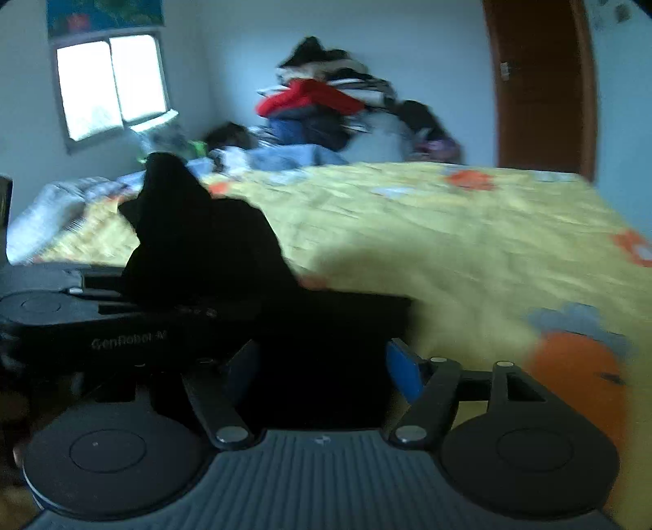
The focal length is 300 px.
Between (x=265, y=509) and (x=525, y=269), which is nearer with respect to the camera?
(x=265, y=509)

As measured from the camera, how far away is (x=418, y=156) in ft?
6.004

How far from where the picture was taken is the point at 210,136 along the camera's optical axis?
2526 mm

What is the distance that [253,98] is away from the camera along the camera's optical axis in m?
2.474

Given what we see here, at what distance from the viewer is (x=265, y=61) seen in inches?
87.43

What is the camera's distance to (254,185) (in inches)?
26.24

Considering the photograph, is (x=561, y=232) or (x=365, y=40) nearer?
(x=561, y=232)

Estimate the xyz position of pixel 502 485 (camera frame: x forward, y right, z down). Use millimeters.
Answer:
(36, 31, 37)

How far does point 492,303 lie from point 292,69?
217.9cm

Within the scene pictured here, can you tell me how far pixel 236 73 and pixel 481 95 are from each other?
2.178 m

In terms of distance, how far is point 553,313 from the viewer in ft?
0.615

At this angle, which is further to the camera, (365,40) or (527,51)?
(365,40)

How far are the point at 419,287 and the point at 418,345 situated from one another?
66mm

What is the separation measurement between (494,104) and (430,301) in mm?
2279

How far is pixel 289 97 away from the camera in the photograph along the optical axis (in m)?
1.637

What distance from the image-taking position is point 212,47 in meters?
2.288

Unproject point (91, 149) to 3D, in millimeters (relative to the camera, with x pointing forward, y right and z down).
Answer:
(1693, -1767, -943)

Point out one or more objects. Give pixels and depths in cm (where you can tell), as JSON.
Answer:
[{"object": "bedspread", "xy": [448, 228], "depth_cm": 33.3}, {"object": "window", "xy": [110, 86]}, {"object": "pants", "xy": [196, 245]}]
